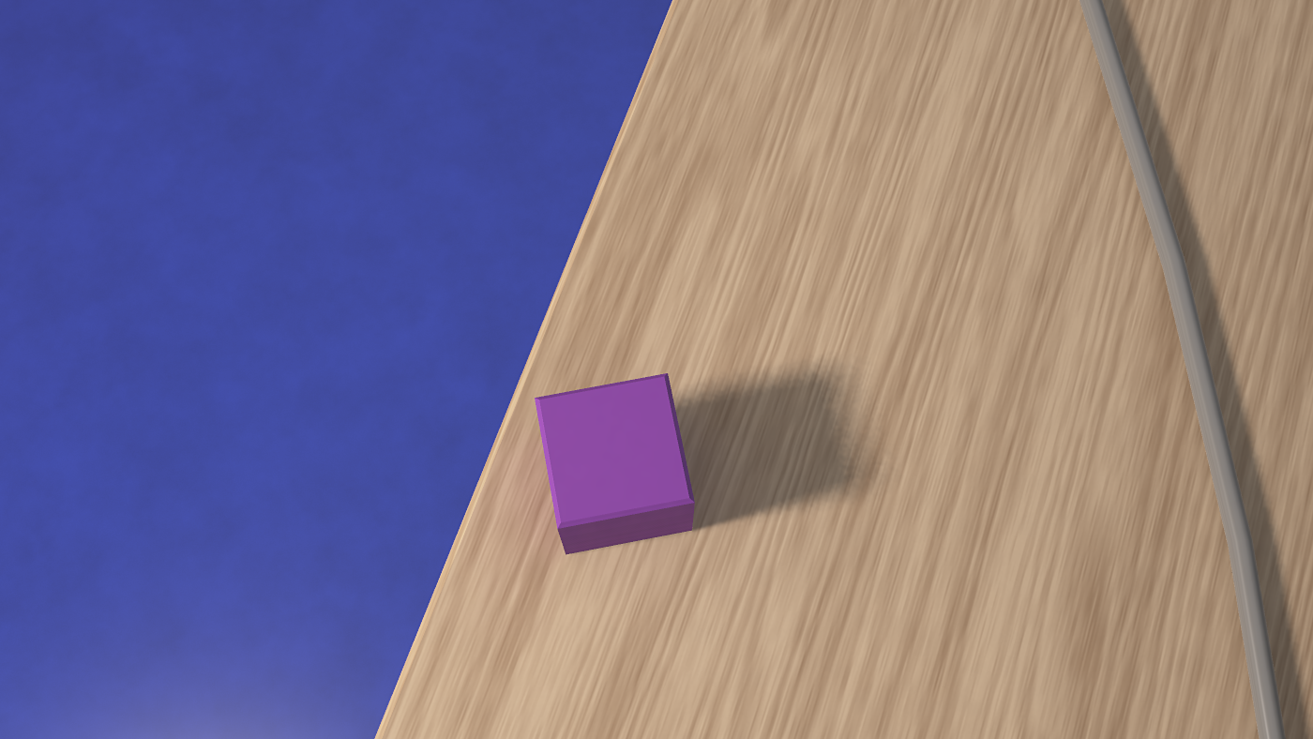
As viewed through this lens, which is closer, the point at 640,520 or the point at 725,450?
the point at 640,520

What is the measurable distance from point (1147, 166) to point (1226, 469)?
80mm

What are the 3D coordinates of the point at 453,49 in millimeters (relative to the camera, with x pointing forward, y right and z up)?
(1369, -198, 312)

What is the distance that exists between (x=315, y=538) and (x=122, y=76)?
50.5 cm

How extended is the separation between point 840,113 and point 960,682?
149 millimetres

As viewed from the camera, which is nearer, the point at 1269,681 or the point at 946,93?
the point at 1269,681

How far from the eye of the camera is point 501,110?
1347mm

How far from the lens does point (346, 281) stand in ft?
4.234

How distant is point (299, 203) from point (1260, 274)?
42.69 inches

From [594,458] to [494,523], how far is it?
4.0 centimetres

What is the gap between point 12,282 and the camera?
1291 millimetres

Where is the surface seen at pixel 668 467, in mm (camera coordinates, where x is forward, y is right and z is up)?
(309, 3, -22)

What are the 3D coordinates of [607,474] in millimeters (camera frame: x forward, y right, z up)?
(308, -11, -23)

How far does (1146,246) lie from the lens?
14.11 inches

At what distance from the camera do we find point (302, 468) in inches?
48.58

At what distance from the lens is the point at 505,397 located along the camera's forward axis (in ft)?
4.115

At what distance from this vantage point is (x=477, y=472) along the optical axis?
1.232m

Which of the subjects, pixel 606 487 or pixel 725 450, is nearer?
pixel 606 487

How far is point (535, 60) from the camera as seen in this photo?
1.365 metres

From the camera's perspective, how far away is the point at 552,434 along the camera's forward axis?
0.311 metres

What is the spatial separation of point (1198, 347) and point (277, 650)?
98.3 centimetres

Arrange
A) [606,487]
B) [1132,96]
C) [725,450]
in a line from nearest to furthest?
[606,487] → [725,450] → [1132,96]

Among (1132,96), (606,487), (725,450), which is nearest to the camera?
(606,487)
